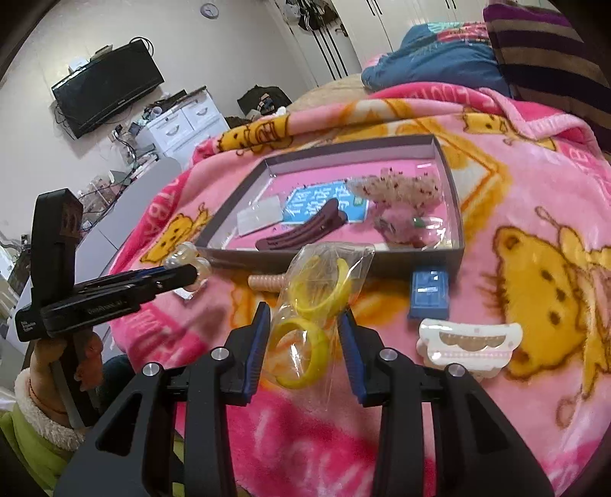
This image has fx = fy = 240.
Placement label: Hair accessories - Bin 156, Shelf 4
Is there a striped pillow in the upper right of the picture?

Yes, there is.

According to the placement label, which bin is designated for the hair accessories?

The hair accessories are designated for Bin 156.

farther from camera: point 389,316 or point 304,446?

point 389,316

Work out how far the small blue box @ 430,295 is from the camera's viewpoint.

about 15 cm

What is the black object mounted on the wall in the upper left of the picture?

A flat-screen television

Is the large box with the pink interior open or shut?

The box is open, with its contents visible.

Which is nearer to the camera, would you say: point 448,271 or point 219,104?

point 448,271

